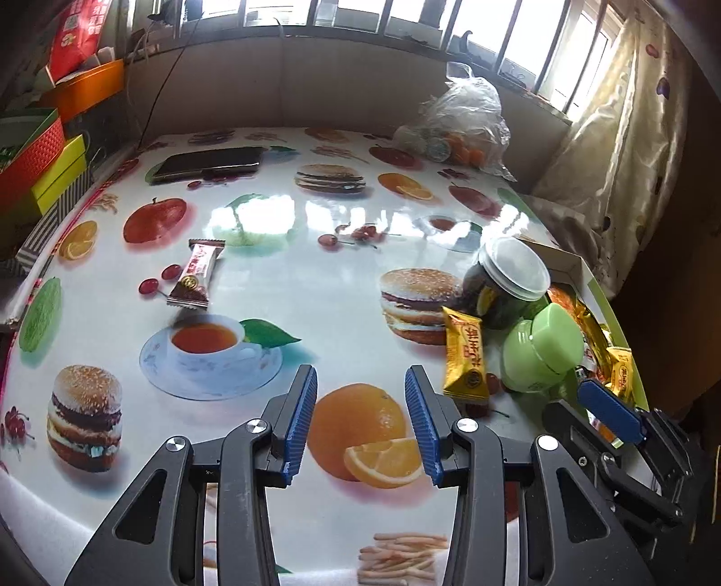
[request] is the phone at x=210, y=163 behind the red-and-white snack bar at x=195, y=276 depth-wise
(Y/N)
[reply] Y
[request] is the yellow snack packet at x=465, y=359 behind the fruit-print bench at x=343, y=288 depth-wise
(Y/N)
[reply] N
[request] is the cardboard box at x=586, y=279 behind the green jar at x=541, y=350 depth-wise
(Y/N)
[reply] Y
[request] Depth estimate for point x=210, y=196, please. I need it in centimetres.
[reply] 27.6cm from the camera.
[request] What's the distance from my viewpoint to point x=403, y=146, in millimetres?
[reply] 451mm or so.
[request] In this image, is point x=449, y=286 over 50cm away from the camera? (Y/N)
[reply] N
